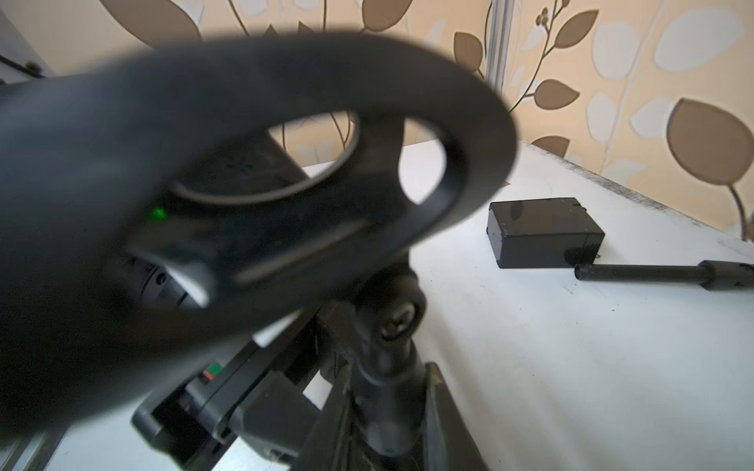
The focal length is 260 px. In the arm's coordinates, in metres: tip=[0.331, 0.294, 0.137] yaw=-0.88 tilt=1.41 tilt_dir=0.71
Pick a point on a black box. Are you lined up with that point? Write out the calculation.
Black box: pixel (540, 232)
Going straight down, the gripper lands at: (384, 381)
Gap right in the picture ≈ 0.156 m
Gap up in the picture ≈ 0.180 m
Picture right, in the arm's axes = (cos(yaw), sin(yaw)) = (cos(-0.88), sin(-0.88)) = (0.637, -0.771)
Picture up, in the arm's axes = (-sin(yaw), cos(yaw)) = (0.771, 0.637)
Move = gap right * picture right + gap up * picture up = 0.156 * (0.637, -0.771) + 0.180 * (0.771, 0.637) = (0.238, -0.006) m
New position = tip + move = (0.331, 0.294) + (0.238, -0.006) = (0.569, 0.288) m
Distance to move = sqrt(0.238^2 + (-0.006)^2) = 0.238 m
Lined up (within 0.02 m)? 0.238 >= 0.02, so no
